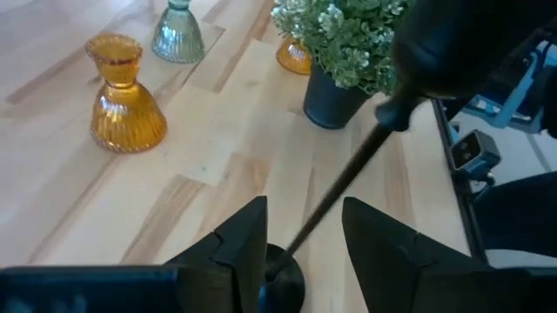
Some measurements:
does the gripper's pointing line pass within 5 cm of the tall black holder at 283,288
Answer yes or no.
No.
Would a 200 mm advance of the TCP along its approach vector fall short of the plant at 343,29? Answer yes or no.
No.
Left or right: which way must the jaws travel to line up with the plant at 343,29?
Right!
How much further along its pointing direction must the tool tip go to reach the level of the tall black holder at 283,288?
Something like 74 mm.
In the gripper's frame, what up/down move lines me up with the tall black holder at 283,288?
You'd move 113 mm down.
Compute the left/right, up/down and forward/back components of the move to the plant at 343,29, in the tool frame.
You'd move 40 mm right, 77 mm up and 153 mm forward.
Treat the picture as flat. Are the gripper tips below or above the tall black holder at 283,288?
The gripper tips appear above the tall black holder at 283,288 in the picture.
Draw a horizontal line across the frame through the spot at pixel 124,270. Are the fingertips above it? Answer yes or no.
Yes.
